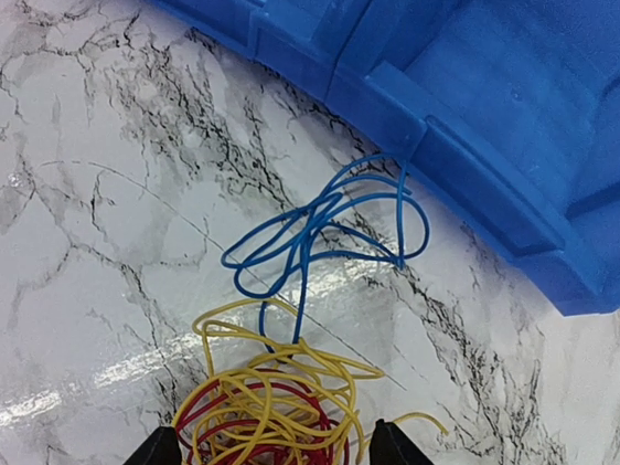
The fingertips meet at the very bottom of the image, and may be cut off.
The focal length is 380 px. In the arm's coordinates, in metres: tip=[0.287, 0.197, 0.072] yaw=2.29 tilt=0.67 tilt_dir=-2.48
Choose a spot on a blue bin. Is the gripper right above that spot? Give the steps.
Blue bin: at (499, 91)
Where the gripper would land: (271, 416)
Gap right in the picture ≈ 0.140 m
Gap up in the picture ≈ 0.166 m
Picture right, in the arm's axes = (cos(yaw), sin(yaw)) = (cos(2.29), sin(2.29)) = (-0.659, 0.752)
Picture up, in the arm's axes = (-sin(yaw), cos(yaw)) = (-0.752, -0.659)
Move = gap right × picture right + gap up × picture up = 0.140 × (-0.659, 0.752) + 0.166 × (-0.752, -0.659) = (-0.217, -0.004) m
Goal = tip + move = (0.287, 0.197) + (-0.217, -0.004) = (0.070, 0.193) m
Length of the move = √((-0.217)² + (-0.004)²) = 0.217 m
Lined up (within 0.02 m)? 0.217 ≥ 0.02, so no
